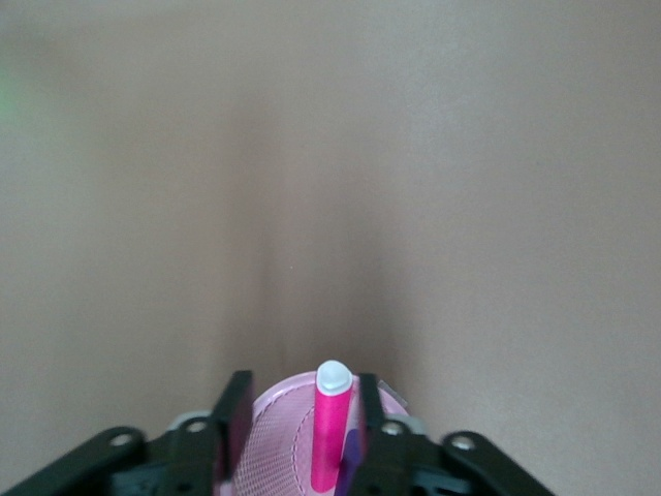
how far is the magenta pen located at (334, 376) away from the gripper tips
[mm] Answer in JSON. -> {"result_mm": 16}
